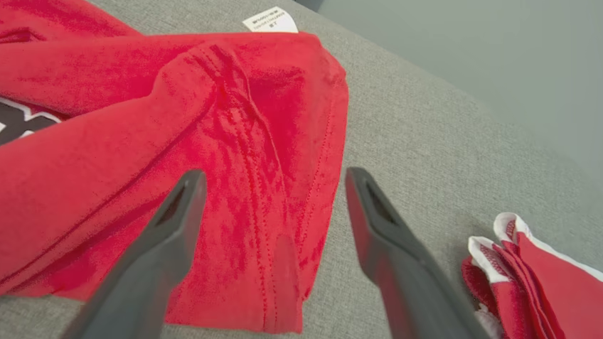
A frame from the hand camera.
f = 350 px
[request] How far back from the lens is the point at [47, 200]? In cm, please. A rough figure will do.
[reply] 12 cm
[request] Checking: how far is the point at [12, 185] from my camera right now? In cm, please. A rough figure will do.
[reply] 11 cm
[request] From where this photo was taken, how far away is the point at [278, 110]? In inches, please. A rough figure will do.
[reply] 8 in
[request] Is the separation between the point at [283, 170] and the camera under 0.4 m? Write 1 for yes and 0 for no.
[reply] 1
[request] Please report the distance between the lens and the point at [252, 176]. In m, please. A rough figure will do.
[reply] 0.17 m
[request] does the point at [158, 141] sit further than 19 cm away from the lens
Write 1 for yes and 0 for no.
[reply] 0
